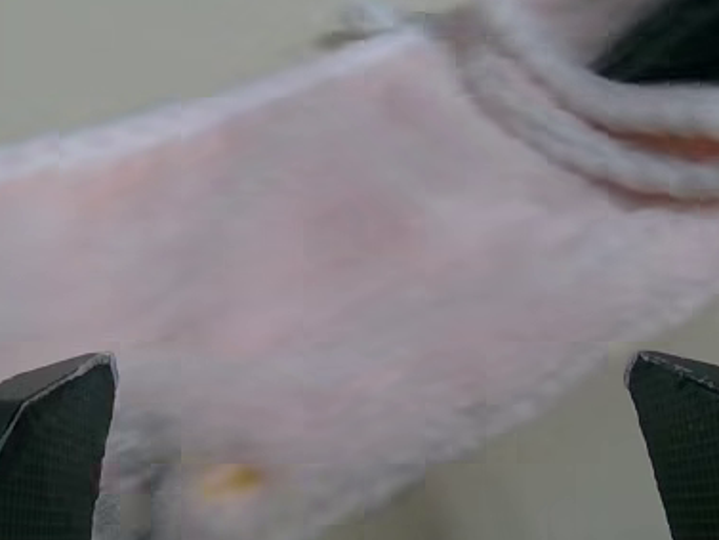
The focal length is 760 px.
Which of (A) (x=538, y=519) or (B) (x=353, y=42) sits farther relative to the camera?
(B) (x=353, y=42)

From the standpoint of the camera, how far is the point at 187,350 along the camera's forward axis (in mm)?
145

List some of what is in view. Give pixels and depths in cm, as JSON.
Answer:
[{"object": "towel", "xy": [267, 235], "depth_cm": 17.3}]

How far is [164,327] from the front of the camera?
0.150 m

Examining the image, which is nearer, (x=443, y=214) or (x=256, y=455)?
(x=256, y=455)

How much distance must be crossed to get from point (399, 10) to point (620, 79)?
8.2 centimetres

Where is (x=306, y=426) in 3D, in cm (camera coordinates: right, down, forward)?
(-1.0, 2.8, 13.4)

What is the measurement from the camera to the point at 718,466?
0.274ft

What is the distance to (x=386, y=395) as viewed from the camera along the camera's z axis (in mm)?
141

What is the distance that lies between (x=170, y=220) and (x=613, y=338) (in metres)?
0.100

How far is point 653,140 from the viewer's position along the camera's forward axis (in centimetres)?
20.4

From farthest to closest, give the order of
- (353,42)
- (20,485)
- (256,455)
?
(353,42)
(256,455)
(20,485)

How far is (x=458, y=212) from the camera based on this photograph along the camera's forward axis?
0.183m

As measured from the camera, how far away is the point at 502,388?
5.71 inches

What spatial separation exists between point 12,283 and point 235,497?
0.232 ft

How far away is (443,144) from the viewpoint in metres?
0.204

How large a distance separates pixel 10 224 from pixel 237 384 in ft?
0.233

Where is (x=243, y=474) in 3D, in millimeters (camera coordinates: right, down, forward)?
(-20, 35, 125)
